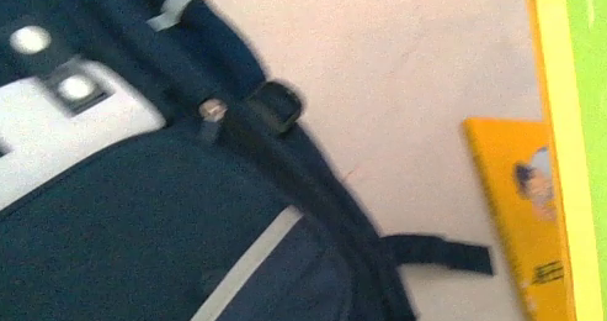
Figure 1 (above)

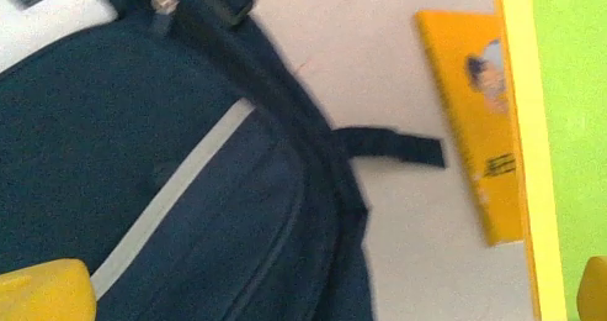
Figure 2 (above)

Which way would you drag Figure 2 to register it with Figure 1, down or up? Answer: down
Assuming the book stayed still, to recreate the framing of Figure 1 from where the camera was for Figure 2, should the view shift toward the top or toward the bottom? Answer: toward the top
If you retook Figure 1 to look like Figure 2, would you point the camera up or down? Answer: down
